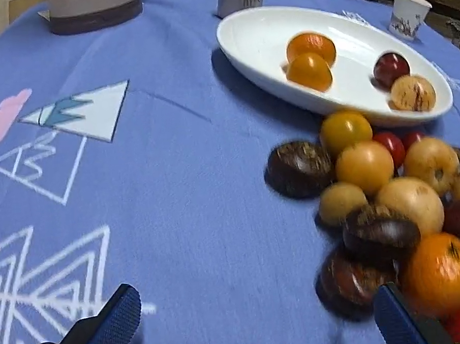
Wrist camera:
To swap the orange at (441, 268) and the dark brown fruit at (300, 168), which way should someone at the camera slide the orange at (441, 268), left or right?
left
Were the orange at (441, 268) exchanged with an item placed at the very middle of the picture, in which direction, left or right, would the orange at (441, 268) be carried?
left
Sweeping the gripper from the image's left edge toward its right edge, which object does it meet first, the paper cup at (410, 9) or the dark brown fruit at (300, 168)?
the dark brown fruit
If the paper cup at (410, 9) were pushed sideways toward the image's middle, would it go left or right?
left
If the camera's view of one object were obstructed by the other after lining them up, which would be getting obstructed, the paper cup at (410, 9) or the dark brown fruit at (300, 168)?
the paper cup
